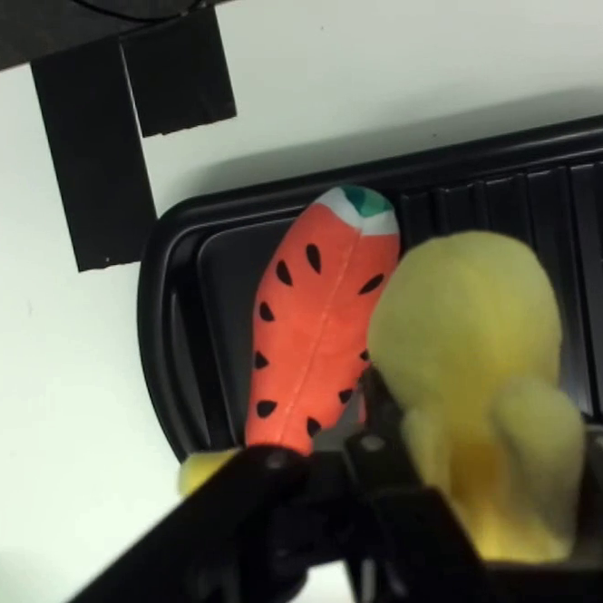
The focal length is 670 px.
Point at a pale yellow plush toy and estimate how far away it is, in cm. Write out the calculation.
Location: (464, 323)
Opposite edges: (403, 420), (556, 385)
Size in the image = √((556 − 403)² + (420 − 385)²) = 157 px
Actual size ≈ 3.5 cm
Depth = focal length × actual size / size in the image = 670 × 3.5 / 157 = 14.9 cm
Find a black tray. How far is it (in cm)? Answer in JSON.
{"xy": [598, 187], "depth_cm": 28.4}
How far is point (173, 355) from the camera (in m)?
0.32
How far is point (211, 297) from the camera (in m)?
0.34
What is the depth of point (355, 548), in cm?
12.0
